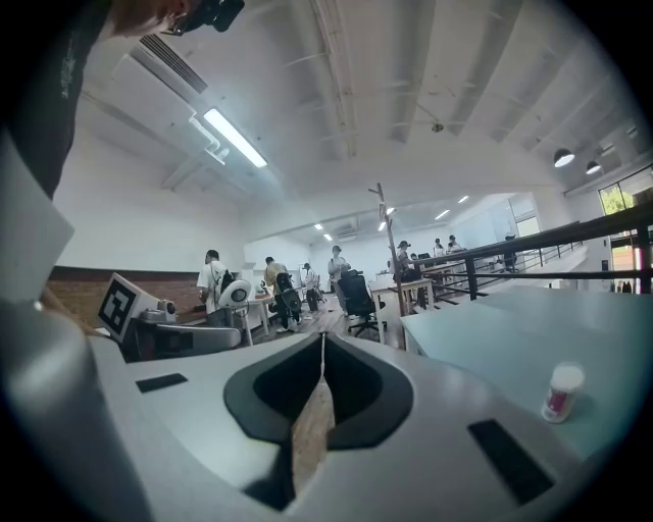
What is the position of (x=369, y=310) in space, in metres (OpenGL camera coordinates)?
(0.679, -0.827, -2.212)

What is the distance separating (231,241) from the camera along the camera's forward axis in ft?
10.59

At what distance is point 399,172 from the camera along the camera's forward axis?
3036 mm

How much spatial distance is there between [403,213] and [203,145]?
578.2 cm

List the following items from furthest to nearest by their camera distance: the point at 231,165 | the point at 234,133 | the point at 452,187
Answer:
1. the point at 452,187
2. the point at 231,165
3. the point at 234,133

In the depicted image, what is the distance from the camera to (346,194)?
10.452 feet

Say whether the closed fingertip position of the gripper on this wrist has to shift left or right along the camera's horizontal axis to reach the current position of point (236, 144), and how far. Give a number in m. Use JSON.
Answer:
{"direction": "left", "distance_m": 1.181}

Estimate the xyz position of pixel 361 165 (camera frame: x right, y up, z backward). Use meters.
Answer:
(0.832, 2.049, -3.160)

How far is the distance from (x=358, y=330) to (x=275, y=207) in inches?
123.02

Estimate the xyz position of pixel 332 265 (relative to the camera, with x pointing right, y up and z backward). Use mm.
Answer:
(146, -199, -3150)

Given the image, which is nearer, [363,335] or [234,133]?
[234,133]

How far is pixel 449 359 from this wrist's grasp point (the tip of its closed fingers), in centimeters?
47.3

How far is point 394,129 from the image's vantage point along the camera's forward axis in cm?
257.5

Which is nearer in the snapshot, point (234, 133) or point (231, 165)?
point (234, 133)

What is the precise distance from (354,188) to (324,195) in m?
0.67

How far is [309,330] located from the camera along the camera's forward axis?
2.90 metres

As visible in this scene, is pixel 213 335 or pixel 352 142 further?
pixel 352 142

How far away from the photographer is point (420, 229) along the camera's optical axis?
5029 mm

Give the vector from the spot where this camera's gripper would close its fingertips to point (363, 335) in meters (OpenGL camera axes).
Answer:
(0.621, -1.218, -2.139)

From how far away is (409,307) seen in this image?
2.80 m

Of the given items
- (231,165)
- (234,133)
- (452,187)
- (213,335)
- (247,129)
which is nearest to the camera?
(213,335)

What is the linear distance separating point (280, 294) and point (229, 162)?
2833mm

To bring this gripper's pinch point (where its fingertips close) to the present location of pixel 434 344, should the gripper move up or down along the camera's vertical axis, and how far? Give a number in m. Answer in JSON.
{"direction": "down", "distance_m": 0.247}

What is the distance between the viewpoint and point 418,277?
216.1 cm

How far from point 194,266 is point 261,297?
63.93 inches

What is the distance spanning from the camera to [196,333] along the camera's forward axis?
0.13m

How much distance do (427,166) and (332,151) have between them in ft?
7.31
